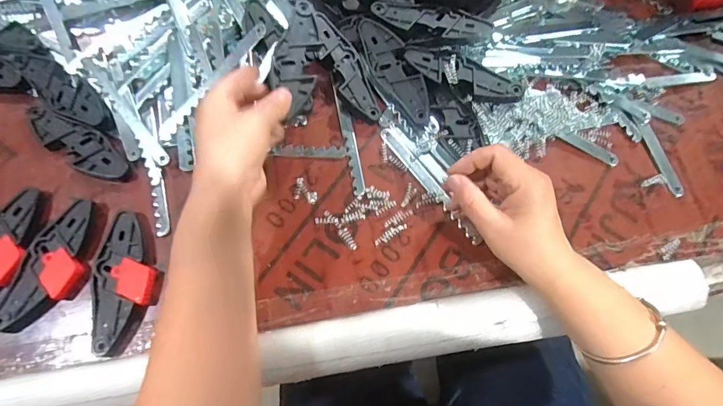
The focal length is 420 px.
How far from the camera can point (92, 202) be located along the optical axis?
0.401 meters

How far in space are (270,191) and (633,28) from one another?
16.56 inches

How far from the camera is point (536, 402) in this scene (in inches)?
18.23

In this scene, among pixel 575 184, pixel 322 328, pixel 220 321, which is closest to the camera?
pixel 220 321

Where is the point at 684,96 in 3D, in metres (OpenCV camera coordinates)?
(0.340, -0.112, 0.438)

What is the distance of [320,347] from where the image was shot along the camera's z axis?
0.346m

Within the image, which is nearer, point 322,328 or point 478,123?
point 322,328

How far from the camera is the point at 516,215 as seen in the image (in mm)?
325

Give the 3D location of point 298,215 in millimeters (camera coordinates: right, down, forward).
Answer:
(-59, 12, 401)

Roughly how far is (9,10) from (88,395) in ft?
1.387

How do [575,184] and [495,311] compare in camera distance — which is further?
[575,184]

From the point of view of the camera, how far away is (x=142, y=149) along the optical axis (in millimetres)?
421

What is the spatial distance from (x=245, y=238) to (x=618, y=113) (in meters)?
0.387

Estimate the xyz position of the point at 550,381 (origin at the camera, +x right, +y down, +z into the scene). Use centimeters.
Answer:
(21.9, 20.7, 47.2)

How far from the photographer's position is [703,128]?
424mm

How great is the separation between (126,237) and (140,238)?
11 mm

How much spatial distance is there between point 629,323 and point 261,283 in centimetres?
30.3

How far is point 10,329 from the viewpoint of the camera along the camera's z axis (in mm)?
358

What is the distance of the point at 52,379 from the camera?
35.1 cm

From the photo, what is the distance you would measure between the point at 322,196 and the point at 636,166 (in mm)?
315

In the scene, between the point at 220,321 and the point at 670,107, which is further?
the point at 670,107

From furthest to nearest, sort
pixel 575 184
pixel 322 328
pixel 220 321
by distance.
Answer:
pixel 575 184 > pixel 322 328 > pixel 220 321

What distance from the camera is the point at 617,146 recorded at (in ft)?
1.379
